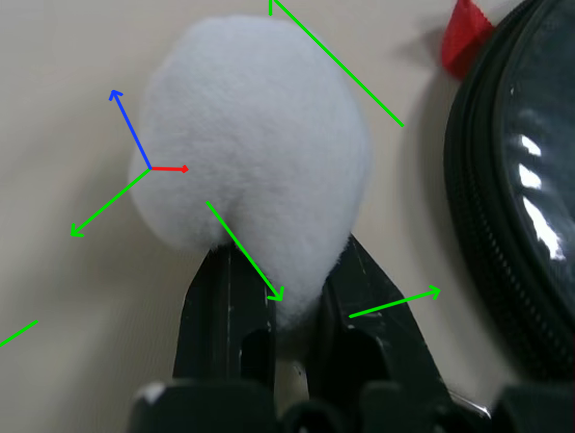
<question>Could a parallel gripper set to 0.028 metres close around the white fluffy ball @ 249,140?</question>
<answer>No</answer>
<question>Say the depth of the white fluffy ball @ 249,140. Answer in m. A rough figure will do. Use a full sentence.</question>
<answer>The white fluffy ball @ 249,140 sits 0.07 metres from the camera.</answer>
